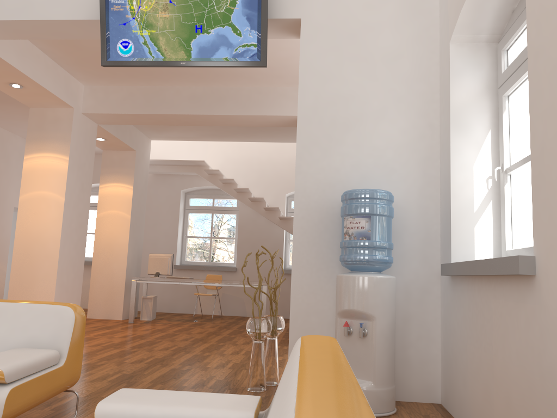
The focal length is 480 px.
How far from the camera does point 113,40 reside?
400 centimetres

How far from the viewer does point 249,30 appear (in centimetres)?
389

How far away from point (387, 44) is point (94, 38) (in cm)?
268

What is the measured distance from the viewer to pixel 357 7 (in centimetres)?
397

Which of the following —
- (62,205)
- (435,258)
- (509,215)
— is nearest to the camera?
(509,215)

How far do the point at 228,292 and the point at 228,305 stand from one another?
27 cm

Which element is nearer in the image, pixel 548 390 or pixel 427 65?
pixel 548 390

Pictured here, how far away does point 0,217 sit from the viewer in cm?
907

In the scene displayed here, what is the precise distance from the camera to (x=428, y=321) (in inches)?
141

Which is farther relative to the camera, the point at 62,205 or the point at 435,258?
the point at 62,205

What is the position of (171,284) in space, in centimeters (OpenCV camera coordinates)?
(-227, 161, 1025)

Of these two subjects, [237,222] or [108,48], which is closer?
[108,48]

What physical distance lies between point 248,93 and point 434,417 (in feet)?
15.4

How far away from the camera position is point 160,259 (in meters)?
8.45

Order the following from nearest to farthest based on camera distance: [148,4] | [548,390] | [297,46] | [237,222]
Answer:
[548,390] < [148,4] < [297,46] < [237,222]

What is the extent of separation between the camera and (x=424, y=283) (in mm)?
3624

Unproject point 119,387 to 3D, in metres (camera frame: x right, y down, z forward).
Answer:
(-1.18, 1.32, 3.57)

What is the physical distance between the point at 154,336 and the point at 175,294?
3.85 meters

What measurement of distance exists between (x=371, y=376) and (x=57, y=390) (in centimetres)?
187

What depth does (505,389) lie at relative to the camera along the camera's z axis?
7.59 ft

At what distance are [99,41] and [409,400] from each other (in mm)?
4818

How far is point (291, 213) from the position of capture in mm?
10581

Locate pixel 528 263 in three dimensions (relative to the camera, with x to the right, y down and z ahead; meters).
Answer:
(1.05, 0.23, 2.03)
